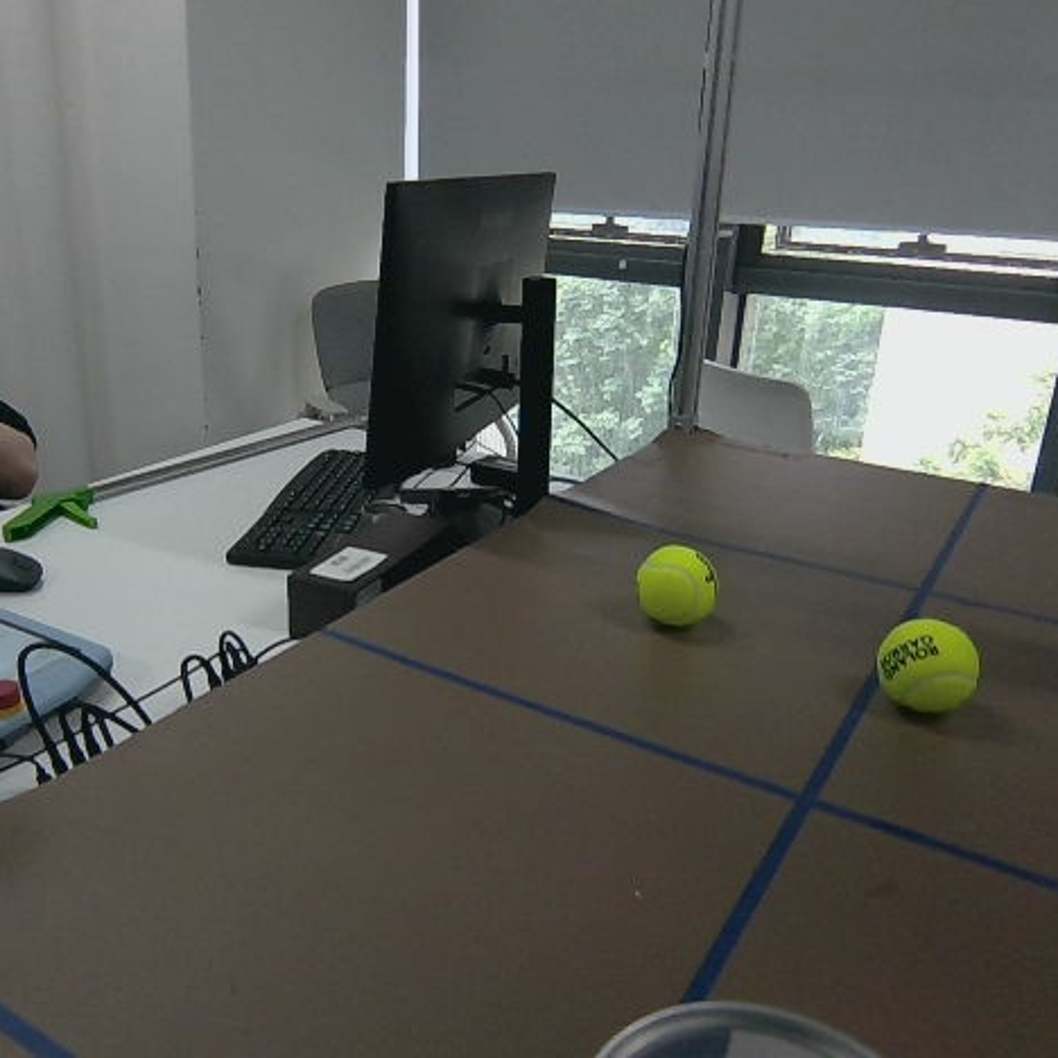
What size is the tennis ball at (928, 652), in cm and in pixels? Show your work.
Physical size ≈ 6.5 cm
Edges: (928, 620), (928, 710)
Apparent size = 710 − 620 = 90 px
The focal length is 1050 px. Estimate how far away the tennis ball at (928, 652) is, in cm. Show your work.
Distance from the camera = focal length × physical size ÷ apparent size = 1050 × 6.5 ÷ 90 = 75.8 cm
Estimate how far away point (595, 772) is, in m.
0.690
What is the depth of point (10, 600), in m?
1.158
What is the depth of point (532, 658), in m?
0.835
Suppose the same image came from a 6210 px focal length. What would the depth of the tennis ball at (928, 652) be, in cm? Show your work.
Distance from the camera = focal length × physical size ÷ apparent size = 6210 × 6.5 ÷ 90 = 448.5 cm
